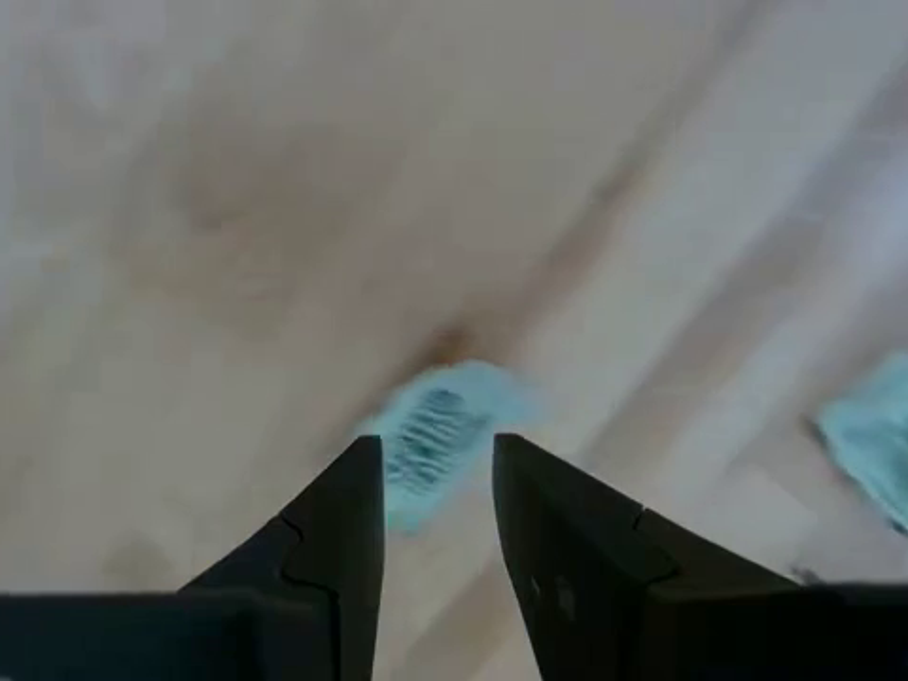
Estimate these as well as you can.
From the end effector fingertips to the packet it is 5.1 centimetres.
